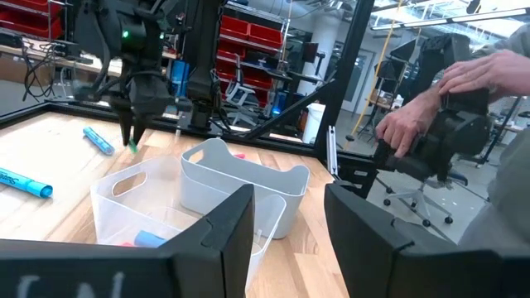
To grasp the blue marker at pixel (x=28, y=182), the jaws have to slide left.
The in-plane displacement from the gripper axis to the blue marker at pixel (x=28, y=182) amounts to 0.336 m left and 0.108 m down.
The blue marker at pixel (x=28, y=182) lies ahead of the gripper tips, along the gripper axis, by 0.228 m.
